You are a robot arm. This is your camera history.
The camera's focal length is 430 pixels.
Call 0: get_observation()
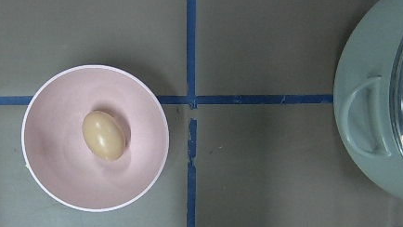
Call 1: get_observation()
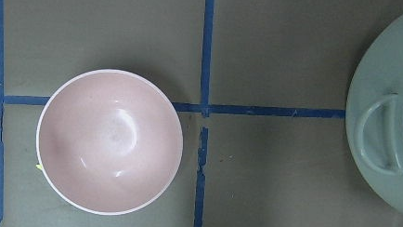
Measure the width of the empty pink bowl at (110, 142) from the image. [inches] About 5.9 in.
